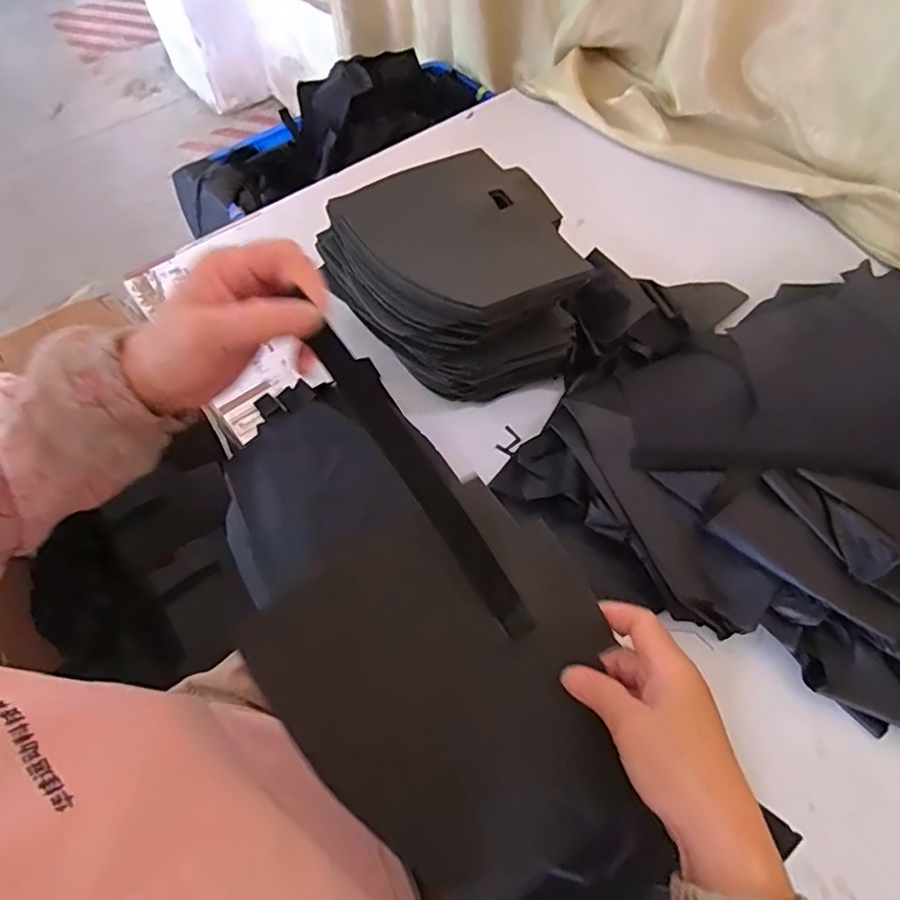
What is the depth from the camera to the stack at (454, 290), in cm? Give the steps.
Opposite edges: (334, 294), (555, 205)
Physical size across the view ~ 26.3 cm
Size in the image = sqrt((555 - 334)**2 + (294 - 205)**2) = 238 px
Focal length ~ 570 px
Distance = focal length * physical size / size in the image = 570 * 26.3 / 238 = 63.0 cm
